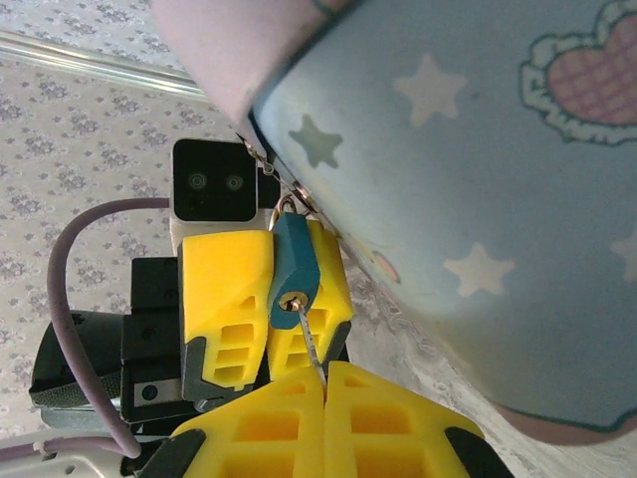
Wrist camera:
- The spot at pixel (524, 389) nearer to the lens than the padlock at (294, 267)?
- yes
- Work out how far the spot at pixel (136, 352) is from the camera's viewpoint. (in centimeters)
- around 16.0 cm
- The spot at pixel (344, 307) vs the spot at pixel (121, 307): is the first one farther from the camera?
- no
- Let me know the depth of the spot at pixel (45, 143). (in centimeters)
- around 72.8 cm
- Given the spot at pixel (232, 291) and the spot at pixel (110, 216), return the one farther from the camera.
- the spot at pixel (110, 216)
- How far is the spot at pixel (136, 352) from the padlock at (294, 267) (centimeters)?
- around 10.0 cm
